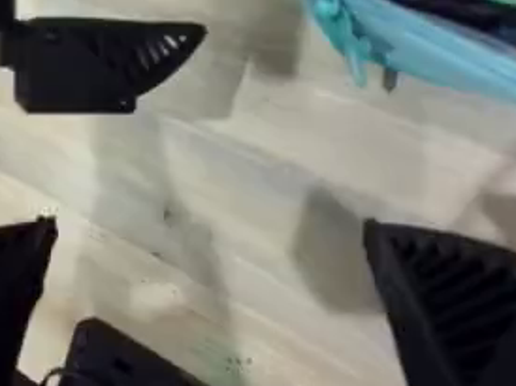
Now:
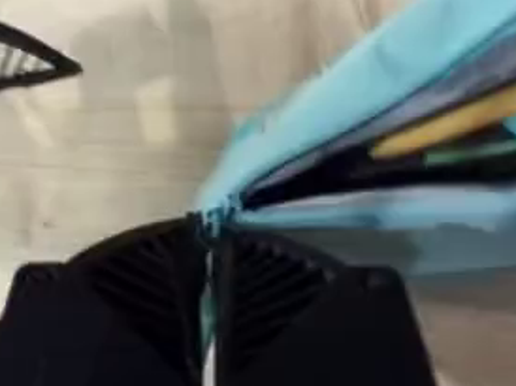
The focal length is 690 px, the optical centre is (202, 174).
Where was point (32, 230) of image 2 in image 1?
out of view
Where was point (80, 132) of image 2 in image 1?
out of view
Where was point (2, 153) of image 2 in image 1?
out of view
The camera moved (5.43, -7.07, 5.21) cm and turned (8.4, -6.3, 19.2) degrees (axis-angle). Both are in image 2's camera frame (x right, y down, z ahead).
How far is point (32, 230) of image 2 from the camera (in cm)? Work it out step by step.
In image 1: out of view, so can't triangulate
Estimated depth ≈ 43.5 cm
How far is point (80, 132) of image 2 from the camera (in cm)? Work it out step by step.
In image 1: out of view, so can't triangulate
Estimated depth ≈ 40.4 cm
